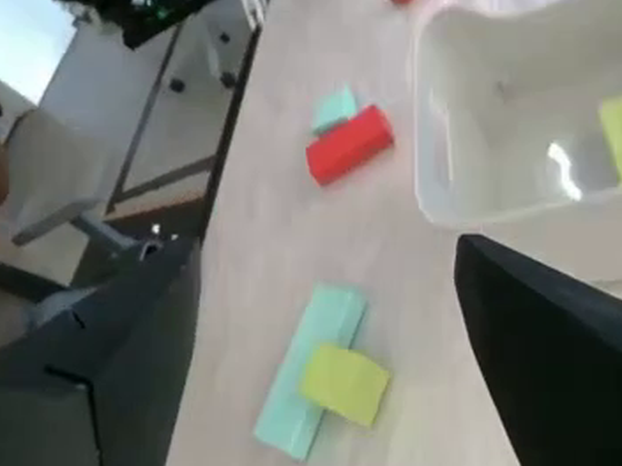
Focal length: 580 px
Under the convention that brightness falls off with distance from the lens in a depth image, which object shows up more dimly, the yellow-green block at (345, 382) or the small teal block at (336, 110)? the small teal block
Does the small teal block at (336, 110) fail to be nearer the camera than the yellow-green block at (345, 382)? yes
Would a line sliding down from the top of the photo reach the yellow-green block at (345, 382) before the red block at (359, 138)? no
